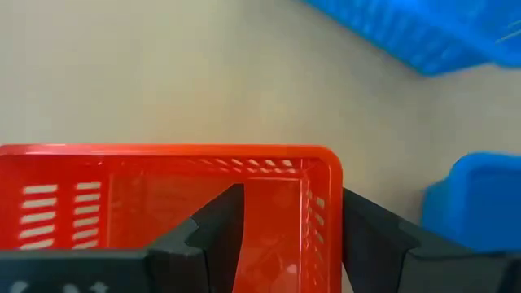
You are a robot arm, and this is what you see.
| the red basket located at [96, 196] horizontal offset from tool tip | 106 mm to the left. |
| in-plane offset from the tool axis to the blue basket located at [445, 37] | 61 mm to the right, 62 mm up. |
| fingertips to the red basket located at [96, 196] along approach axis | 35 mm. |
